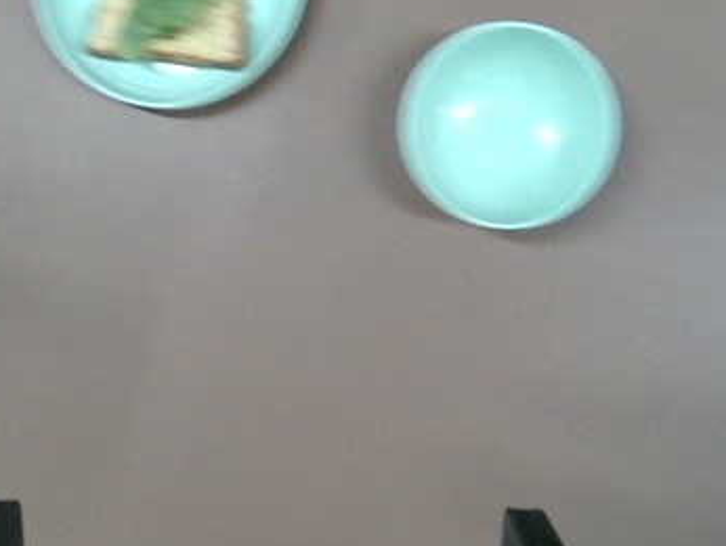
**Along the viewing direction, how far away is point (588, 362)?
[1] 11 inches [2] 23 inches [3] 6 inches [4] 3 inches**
2

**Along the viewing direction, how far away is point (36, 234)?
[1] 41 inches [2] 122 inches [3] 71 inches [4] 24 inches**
4

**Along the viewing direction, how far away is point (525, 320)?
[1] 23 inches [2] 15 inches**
1

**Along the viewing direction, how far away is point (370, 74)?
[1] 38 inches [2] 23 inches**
2

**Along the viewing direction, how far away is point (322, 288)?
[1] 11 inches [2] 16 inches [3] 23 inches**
3

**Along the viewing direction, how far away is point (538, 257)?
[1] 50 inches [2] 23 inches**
2

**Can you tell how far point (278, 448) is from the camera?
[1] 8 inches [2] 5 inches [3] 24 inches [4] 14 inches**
3

